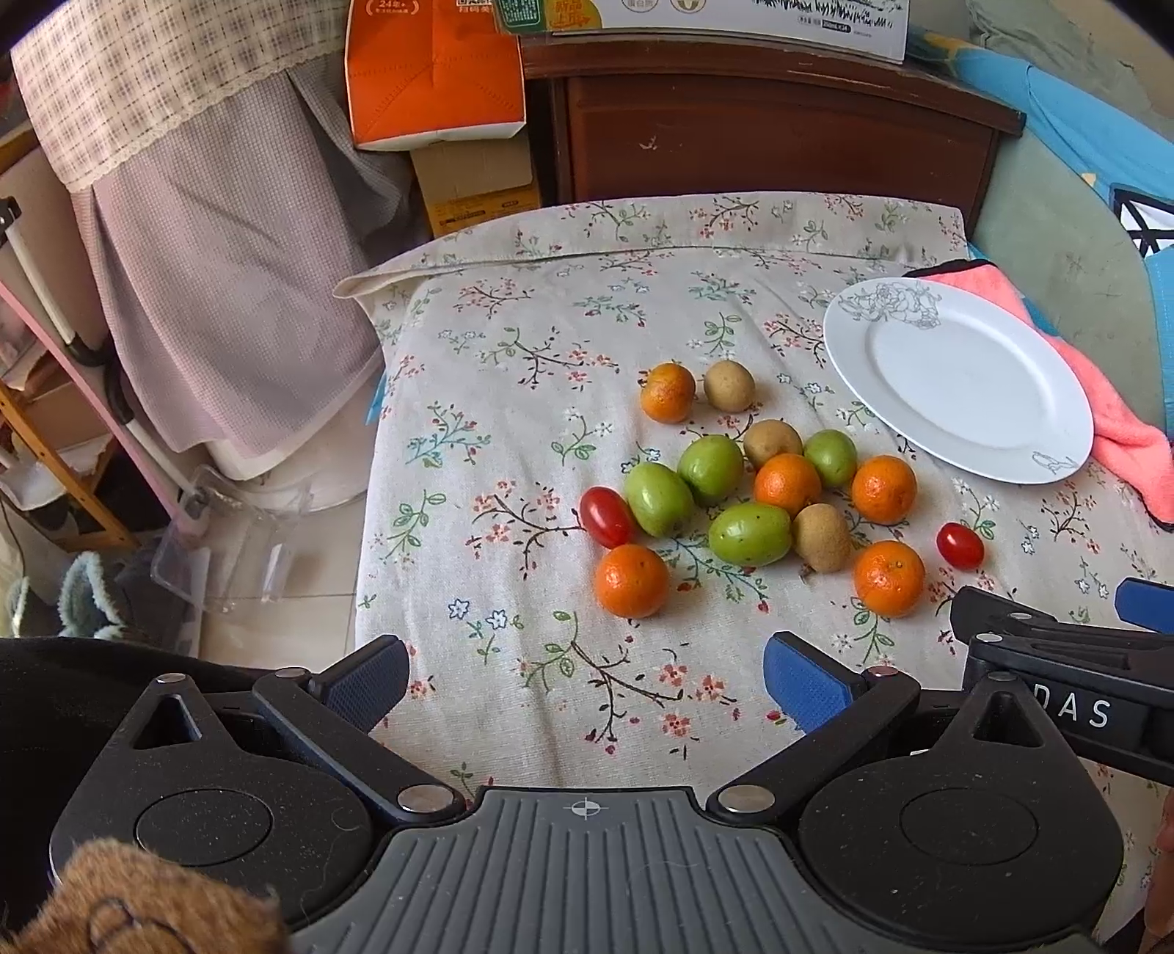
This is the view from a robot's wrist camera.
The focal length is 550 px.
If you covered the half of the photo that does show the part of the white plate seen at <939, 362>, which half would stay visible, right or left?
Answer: left
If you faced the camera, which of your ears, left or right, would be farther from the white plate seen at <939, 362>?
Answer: right
